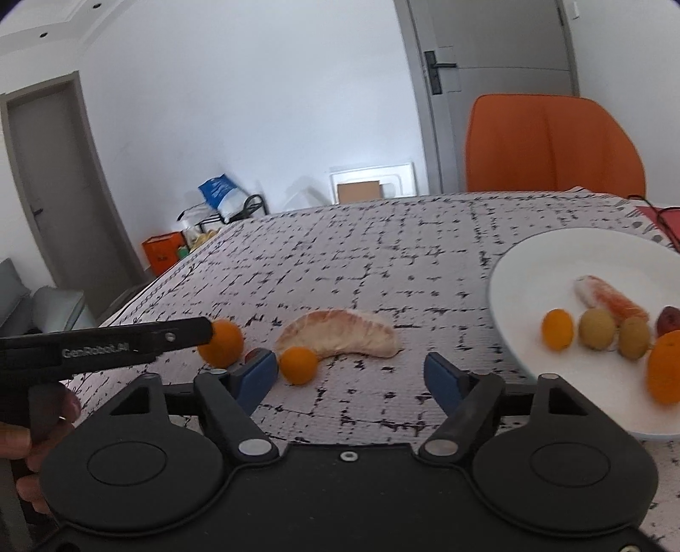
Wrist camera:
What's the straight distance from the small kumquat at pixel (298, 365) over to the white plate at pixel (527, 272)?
17.3cm.
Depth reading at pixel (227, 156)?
178.2cm.
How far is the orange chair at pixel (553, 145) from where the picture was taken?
57.2cm.
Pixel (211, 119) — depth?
166.1cm.
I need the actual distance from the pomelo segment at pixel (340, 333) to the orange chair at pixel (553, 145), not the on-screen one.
68.8cm.
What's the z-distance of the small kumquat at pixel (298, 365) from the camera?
19.3cm.
